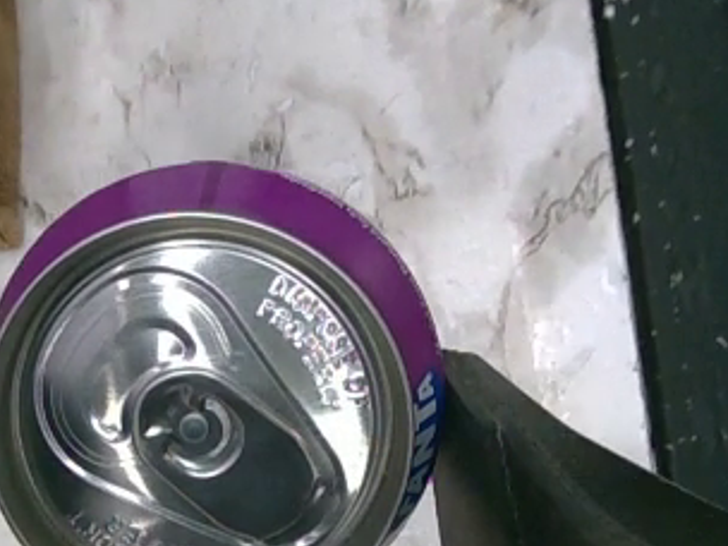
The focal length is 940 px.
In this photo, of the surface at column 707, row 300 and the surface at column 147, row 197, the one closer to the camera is the surface at column 147, row 197.
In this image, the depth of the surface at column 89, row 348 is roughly 11.4 cm.
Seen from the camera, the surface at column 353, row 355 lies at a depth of 11.5 cm.
